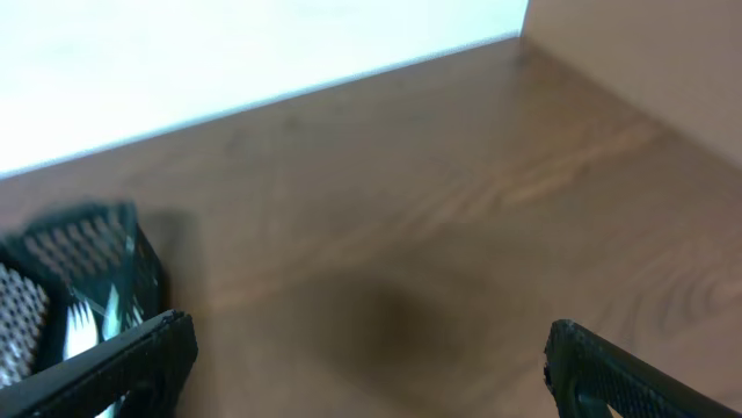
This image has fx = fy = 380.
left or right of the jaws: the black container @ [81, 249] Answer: It's left for the black container @ [81, 249].
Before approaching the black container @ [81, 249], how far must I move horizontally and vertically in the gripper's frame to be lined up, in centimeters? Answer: It's 27.8 cm left and 11.5 cm down in the gripper's frame.
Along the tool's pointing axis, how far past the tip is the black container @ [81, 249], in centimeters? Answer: 23.7 cm in the pointing direction.
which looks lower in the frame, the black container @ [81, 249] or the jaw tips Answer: In the frame, the jaw tips appear lower than the black container @ [81, 249].
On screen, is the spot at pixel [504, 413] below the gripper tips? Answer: Yes.
